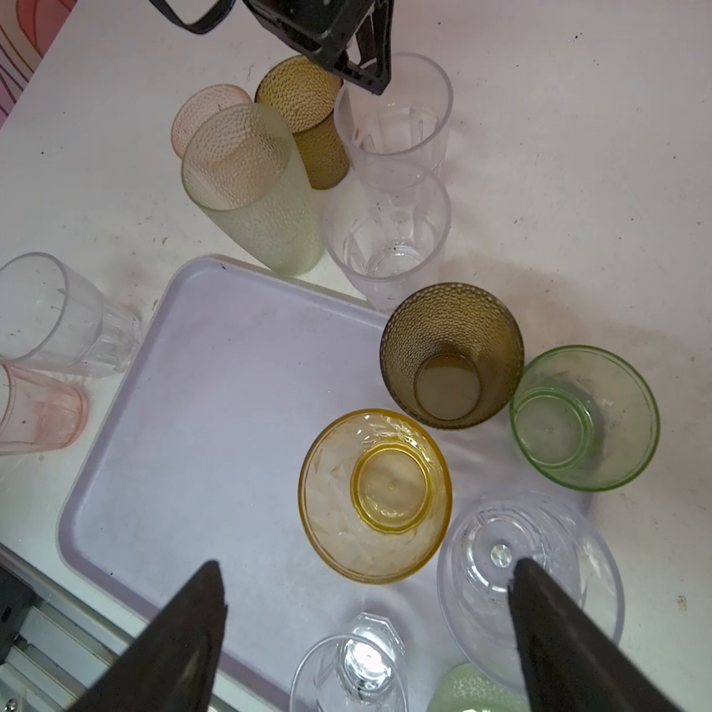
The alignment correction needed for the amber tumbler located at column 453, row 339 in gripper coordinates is 70 mm right and 33 mm down.
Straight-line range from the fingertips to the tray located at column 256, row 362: 271 mm.
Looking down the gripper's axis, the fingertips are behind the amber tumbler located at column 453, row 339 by 200 mm.
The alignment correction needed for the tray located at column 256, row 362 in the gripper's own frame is 87 mm left and 74 mm down.
